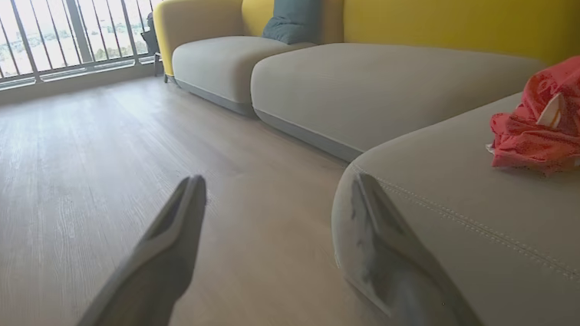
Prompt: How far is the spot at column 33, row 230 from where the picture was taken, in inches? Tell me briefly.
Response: The estimated depth of the spot at column 33, row 230 from the camera is 46.0in.

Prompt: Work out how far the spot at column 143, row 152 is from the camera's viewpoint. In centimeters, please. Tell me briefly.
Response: The spot at column 143, row 152 appears at a camera distance of 165.3cm.

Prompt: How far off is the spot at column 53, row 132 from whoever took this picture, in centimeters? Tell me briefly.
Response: The camera sees the spot at column 53, row 132 at a depth of 204.9cm.

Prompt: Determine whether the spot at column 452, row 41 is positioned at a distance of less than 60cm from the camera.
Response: no

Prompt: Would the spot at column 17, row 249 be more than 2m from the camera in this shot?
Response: no

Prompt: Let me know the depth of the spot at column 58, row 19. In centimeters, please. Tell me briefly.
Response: The distance between the lens and the spot at column 58, row 19 is 291.3cm.

